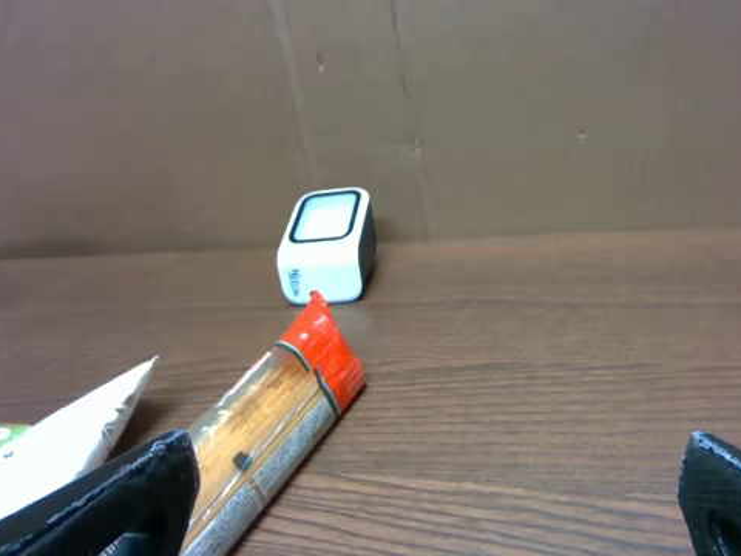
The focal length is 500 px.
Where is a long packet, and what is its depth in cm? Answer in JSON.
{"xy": [257, 433], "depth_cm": 29.7}
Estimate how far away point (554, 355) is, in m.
0.407
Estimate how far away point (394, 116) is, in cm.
60.5
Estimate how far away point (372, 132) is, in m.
0.620
